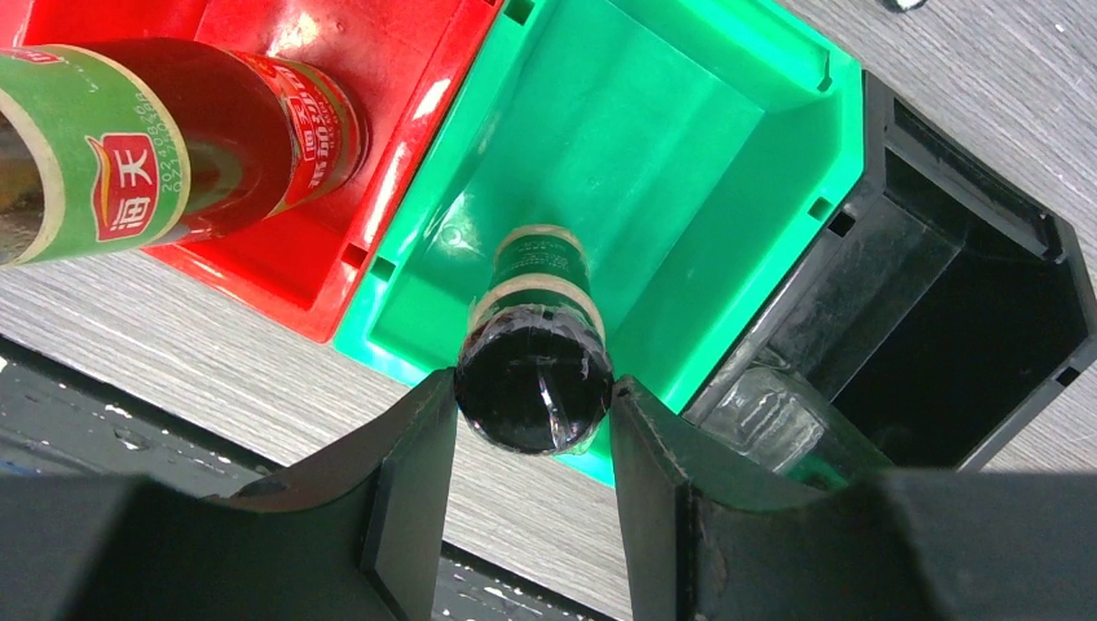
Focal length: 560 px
Measured across, the red label near column 127, row 184 comes to 13 millimeters.
In the real world, the longest dimension of the red label near column 127, row 184 is about 21 millimeters.
